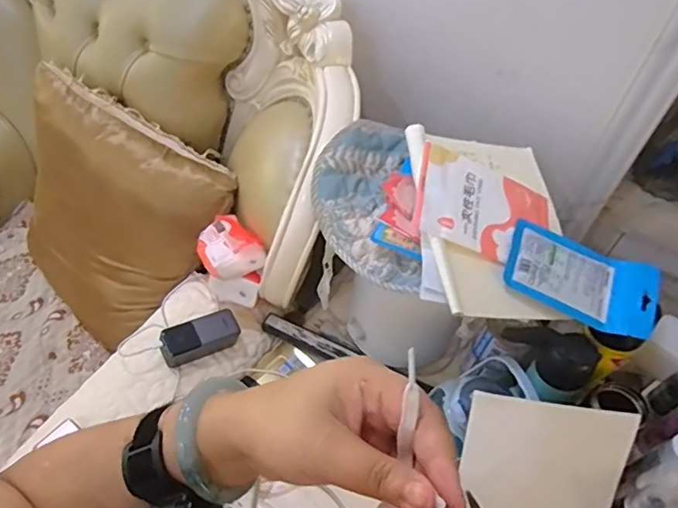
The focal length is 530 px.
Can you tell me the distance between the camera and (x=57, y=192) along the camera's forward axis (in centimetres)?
104.0

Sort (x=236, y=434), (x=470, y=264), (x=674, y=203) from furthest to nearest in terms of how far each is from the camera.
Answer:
(x=674, y=203), (x=470, y=264), (x=236, y=434)

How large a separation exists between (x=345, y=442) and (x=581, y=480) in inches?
23.35

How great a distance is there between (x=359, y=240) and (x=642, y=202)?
58.8cm

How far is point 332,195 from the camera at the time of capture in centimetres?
73.9

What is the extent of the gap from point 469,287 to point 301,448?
45.2 cm

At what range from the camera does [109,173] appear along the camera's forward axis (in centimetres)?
97.7

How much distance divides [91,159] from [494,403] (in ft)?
2.665

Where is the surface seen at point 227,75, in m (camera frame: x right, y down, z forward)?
(-0.217, -0.340, 1.012)

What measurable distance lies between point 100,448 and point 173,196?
693mm

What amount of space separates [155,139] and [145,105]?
11.3 cm

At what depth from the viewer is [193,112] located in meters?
1.057

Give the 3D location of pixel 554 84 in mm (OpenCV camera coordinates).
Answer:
(311, -250, 882)

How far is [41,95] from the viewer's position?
0.985m

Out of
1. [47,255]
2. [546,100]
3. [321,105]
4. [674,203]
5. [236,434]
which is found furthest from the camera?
[47,255]

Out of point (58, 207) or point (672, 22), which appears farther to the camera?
point (58, 207)

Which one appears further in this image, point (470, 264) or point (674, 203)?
point (674, 203)

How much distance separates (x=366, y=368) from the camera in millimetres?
281

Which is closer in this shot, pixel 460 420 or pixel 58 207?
pixel 460 420

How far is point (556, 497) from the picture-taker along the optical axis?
74.0cm

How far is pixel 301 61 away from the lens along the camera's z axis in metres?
0.897

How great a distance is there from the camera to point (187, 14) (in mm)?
946

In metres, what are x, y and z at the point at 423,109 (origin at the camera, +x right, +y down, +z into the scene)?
(0.137, -0.246, 0.970)
